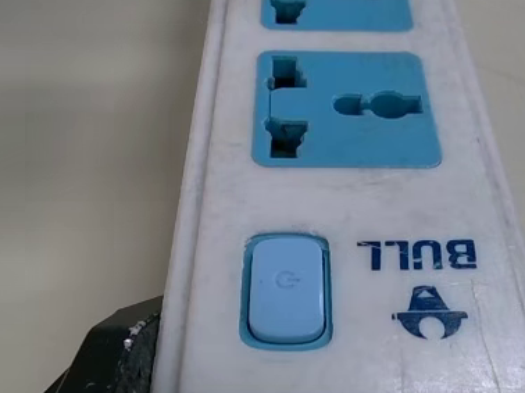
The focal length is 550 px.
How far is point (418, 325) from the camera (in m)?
0.077
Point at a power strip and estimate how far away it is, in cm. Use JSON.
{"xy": [357, 331], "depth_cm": 7.7}
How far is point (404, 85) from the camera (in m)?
0.106
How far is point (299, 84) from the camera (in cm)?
11.0
